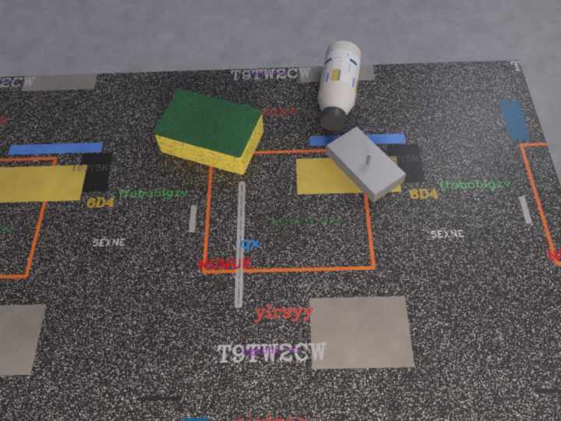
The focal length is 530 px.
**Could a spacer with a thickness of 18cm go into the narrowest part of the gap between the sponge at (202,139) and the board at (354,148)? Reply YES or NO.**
NO

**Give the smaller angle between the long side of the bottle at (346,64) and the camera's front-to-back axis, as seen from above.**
13 deg

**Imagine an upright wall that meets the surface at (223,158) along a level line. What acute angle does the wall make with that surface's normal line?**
89 deg

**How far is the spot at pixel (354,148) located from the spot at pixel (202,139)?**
18cm

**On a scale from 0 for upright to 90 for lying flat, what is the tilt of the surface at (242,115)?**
90 deg

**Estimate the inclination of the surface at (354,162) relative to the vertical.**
90 deg

